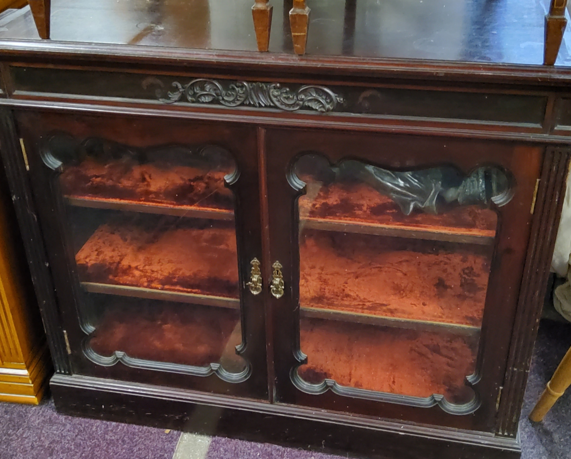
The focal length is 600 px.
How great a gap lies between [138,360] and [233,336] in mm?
218

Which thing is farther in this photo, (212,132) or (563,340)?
(563,340)

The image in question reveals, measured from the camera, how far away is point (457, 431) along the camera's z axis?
3.75ft

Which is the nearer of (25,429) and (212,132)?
(212,132)

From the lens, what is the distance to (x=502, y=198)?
91 centimetres

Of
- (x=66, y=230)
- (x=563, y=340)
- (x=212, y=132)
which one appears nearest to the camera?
(x=212, y=132)

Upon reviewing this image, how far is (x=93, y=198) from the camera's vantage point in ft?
3.63

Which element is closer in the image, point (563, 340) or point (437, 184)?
point (437, 184)

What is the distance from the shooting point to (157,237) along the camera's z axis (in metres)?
1.21

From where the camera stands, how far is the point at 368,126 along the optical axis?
0.89 metres

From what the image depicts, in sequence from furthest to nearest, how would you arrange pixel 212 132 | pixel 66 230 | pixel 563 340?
pixel 563 340 > pixel 66 230 > pixel 212 132

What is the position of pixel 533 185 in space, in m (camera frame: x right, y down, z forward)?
(0.37, -0.07, 0.89)

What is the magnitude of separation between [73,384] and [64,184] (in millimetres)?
453

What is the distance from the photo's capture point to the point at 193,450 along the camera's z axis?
49.0 inches

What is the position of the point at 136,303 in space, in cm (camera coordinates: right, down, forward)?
(-31, 15, 125)

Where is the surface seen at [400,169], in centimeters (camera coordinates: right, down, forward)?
(18, -9, 93)

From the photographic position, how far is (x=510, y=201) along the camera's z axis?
910mm

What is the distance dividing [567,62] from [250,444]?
93cm

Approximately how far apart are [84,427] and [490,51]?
1086 mm

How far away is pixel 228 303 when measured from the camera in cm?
115

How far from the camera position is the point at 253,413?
4.00 ft

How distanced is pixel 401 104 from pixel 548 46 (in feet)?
0.67

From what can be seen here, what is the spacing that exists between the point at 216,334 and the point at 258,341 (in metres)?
0.11
